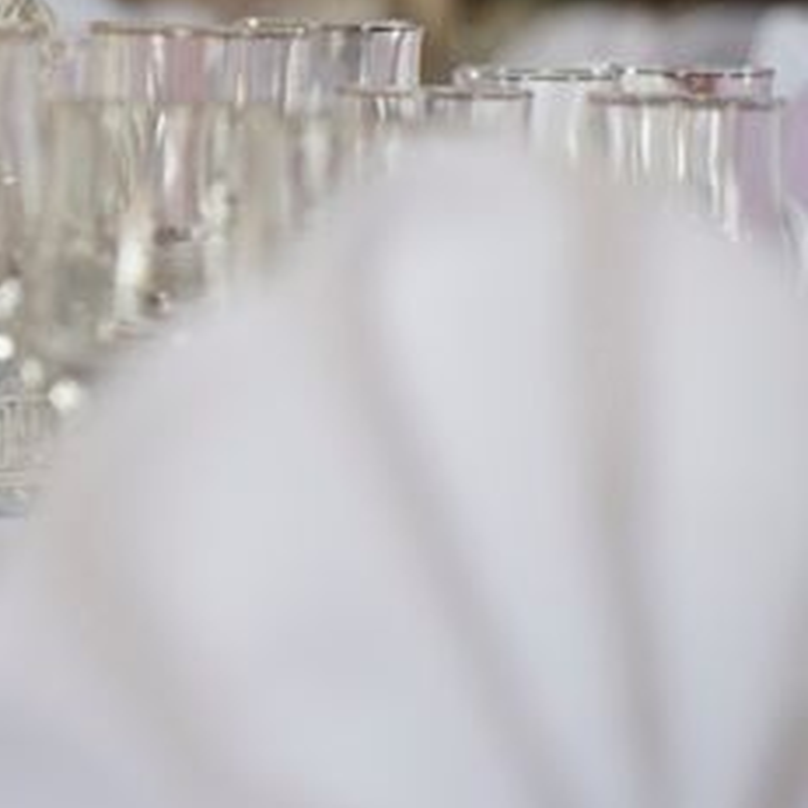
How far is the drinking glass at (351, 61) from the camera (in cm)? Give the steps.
Edges: (293, 64), (422, 57)
True span ≈ 4.2 cm
Span in the image = √((422 - 293)² + (64 - 57)²) = 129 px
Focal length ≈ 5910 px
Distance = focal length · true span / span in the image = 5910 · 4.2 / 129 = 192.4 cm
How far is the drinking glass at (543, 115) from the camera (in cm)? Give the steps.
Edges: (457, 70), (589, 111)
True span ≈ 4.5 cm
Span in the image = √((589 - 457)² + (111 - 70)²) = 138 px
Distance = focal length · true span / span in the image = 5910 · 4.5 / 138 = 192.7 cm
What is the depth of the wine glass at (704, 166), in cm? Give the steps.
Edges: (591, 142), (780, 142)
True span ≈ 5.7 cm
Span in the image = 780 - 591 = 189 px
Distance = focal length · true span / span in the image = 5910 · 5.7 / 189 = 178.2 cm
